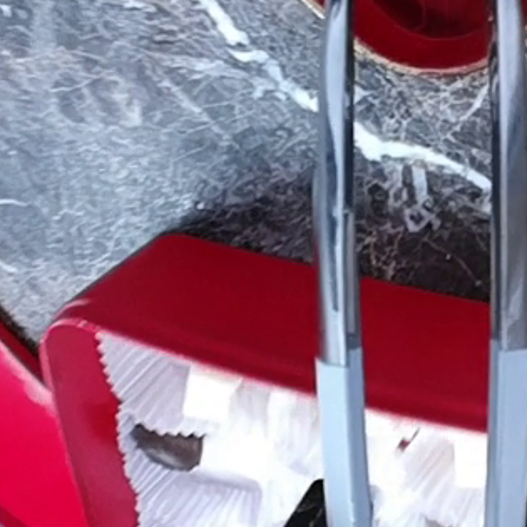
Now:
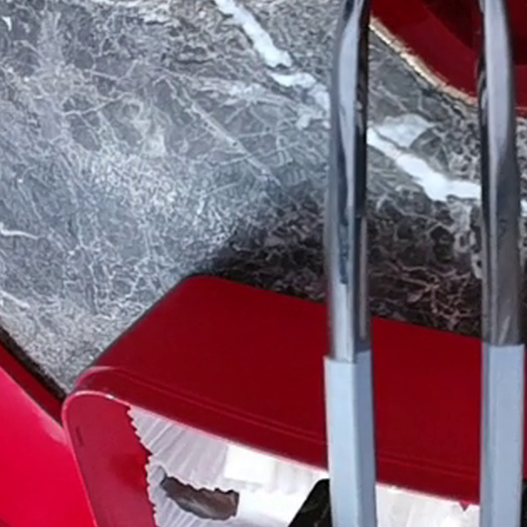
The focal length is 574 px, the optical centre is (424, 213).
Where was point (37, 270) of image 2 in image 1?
[24, 235]
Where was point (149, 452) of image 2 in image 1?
[120, 401]
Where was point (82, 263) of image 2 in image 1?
[65, 227]
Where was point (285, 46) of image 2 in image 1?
[243, 27]
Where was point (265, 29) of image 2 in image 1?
[227, 13]
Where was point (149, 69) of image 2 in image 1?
[128, 49]
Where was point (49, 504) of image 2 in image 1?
[29, 472]
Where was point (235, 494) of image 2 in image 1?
[197, 439]
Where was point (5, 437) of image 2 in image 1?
out of view
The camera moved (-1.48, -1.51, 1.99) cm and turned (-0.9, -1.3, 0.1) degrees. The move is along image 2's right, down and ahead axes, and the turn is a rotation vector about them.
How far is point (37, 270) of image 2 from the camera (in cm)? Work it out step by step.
Same point in image 1: (24, 235)
Lens distortion: too large to triangulate
Depth ~ 18.4 cm
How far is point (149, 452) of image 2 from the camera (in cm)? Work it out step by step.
Same point in image 1: (120, 401)
Lens distortion: too large to triangulate
Depth ~ 17.5 cm
